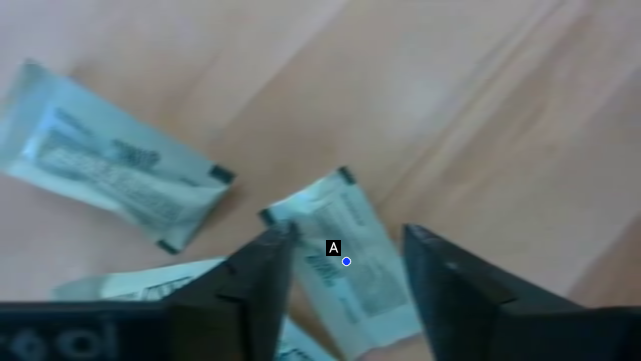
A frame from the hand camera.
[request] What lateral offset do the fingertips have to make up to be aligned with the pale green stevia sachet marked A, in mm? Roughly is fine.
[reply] 2 millimeters left
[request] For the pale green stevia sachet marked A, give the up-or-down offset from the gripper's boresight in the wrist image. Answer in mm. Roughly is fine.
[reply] 7 millimeters down
